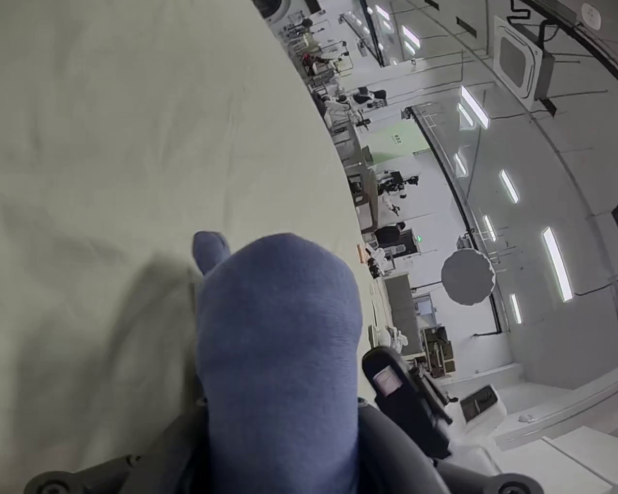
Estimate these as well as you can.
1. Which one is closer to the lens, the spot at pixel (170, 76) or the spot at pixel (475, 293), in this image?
the spot at pixel (170, 76)
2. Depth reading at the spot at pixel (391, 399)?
approximately 21.5 centimetres
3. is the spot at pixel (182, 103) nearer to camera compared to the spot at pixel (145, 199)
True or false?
false
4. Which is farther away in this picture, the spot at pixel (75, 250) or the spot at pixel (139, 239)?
the spot at pixel (139, 239)
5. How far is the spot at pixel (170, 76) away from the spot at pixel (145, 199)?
approximately 12.4 centimetres
